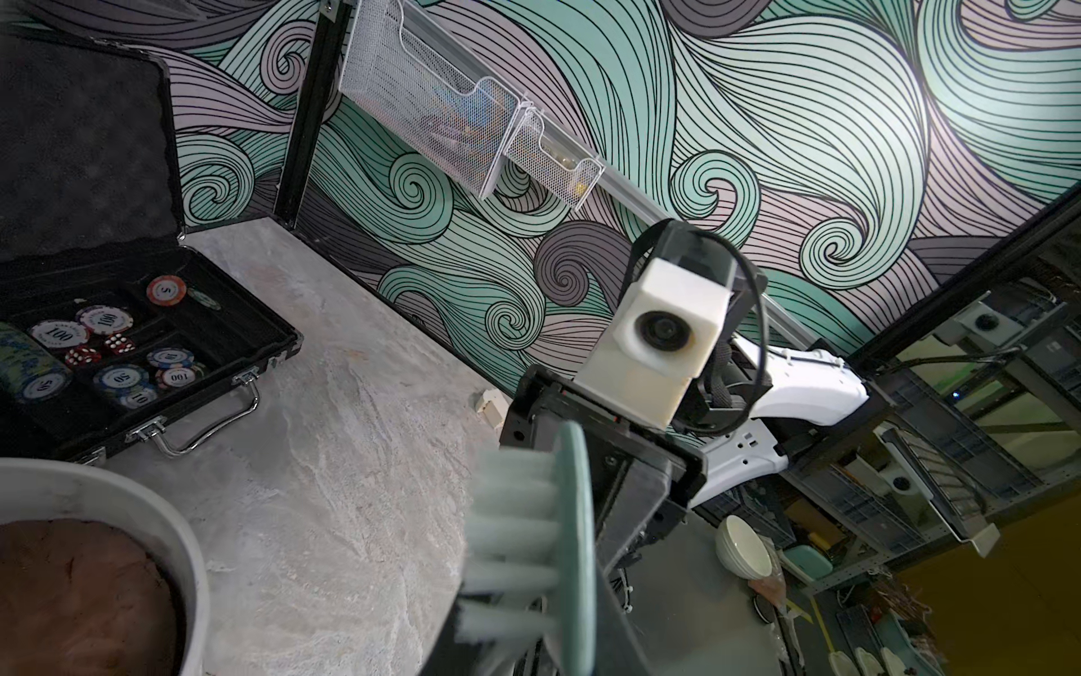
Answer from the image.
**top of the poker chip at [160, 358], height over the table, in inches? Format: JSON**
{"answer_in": 1.0}

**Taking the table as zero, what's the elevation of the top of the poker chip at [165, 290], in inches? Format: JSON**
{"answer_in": 1.4}

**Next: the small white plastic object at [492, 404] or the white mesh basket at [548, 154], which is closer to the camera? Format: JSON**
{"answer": "white mesh basket"}

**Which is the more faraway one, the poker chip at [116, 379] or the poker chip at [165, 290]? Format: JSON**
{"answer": "poker chip at [165, 290]"}

